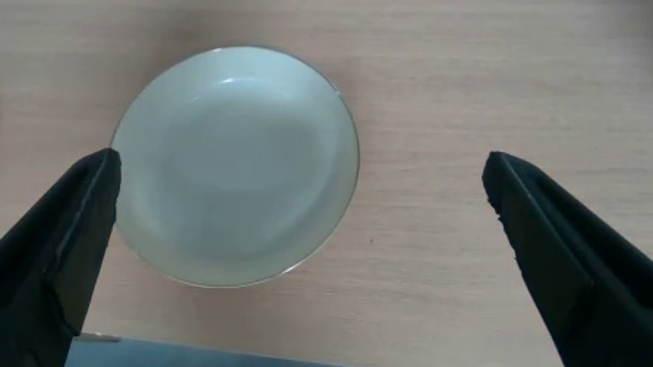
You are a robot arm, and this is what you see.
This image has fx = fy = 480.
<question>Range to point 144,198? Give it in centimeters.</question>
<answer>29.0 cm</answer>
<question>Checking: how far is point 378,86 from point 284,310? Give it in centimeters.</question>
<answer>15.5 cm</answer>
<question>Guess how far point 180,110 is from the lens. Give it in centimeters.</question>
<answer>31.0 cm</answer>
